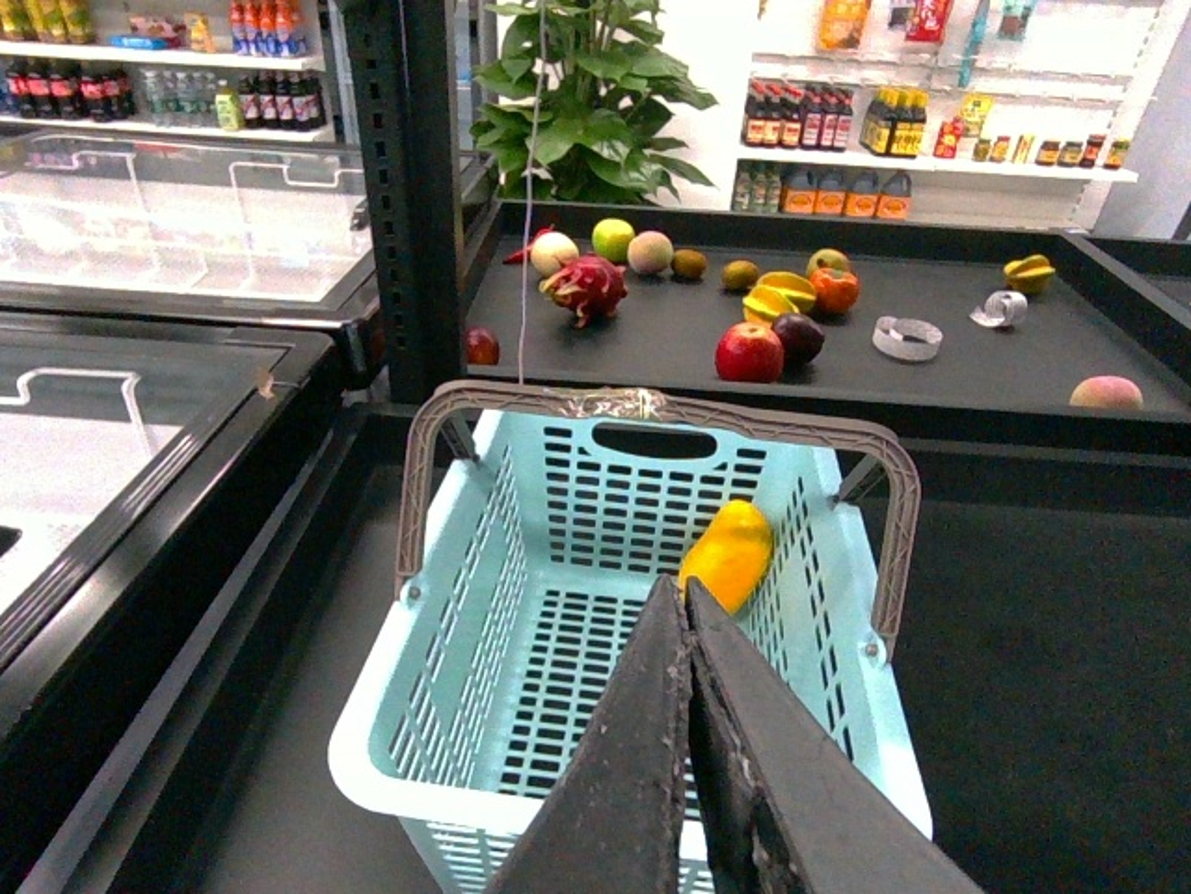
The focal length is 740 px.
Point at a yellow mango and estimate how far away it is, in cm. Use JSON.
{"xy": [730, 557], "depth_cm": 64.6}
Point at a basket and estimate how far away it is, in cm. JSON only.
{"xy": [551, 531], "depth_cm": 72.0}
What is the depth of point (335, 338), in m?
0.853
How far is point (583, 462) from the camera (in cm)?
67.8
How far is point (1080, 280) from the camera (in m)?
1.456
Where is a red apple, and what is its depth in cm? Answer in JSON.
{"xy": [750, 354], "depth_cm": 105.7}
